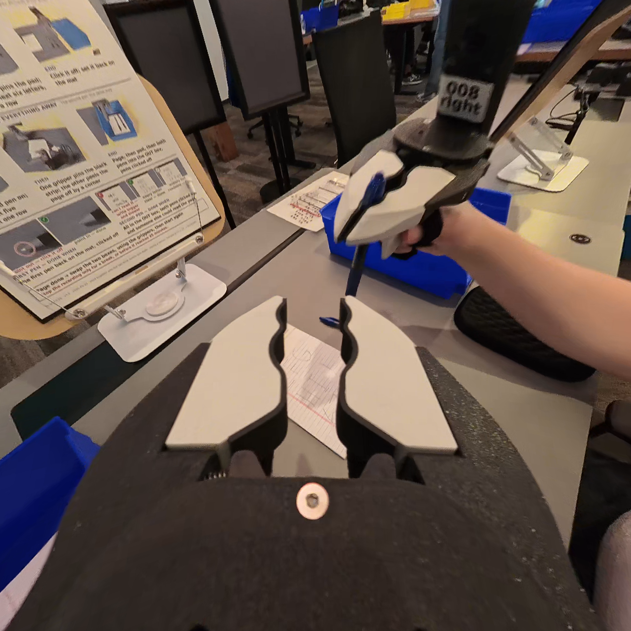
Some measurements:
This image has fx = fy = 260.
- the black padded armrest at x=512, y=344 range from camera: 38.4 cm
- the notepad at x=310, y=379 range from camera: 40.5 cm
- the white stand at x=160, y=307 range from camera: 52.3 cm
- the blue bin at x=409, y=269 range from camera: 47.5 cm
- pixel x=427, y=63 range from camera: 417.2 cm
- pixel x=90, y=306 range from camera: 35.2 cm
